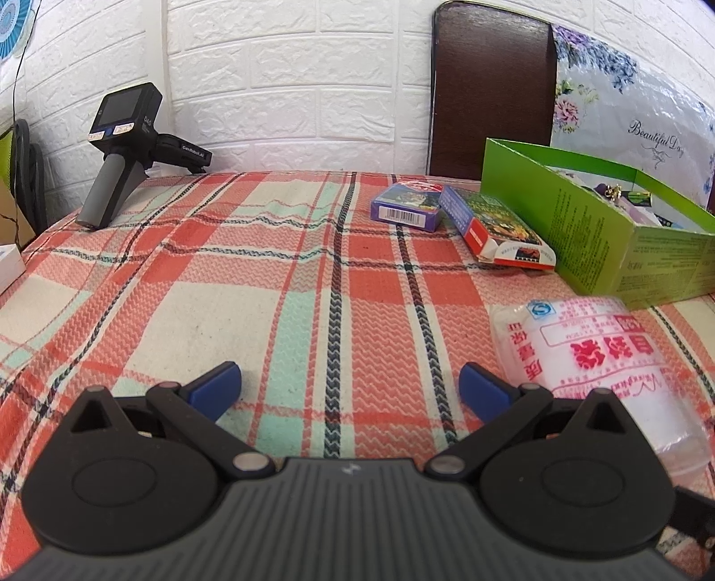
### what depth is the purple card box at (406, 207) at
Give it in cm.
~27.1 cm

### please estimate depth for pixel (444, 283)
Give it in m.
~0.210 m

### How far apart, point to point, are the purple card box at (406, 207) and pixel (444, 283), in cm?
~8.9 cm

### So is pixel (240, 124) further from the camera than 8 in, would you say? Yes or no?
yes

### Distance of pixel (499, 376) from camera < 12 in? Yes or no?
yes

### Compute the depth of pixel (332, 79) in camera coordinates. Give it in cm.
~37.2 cm

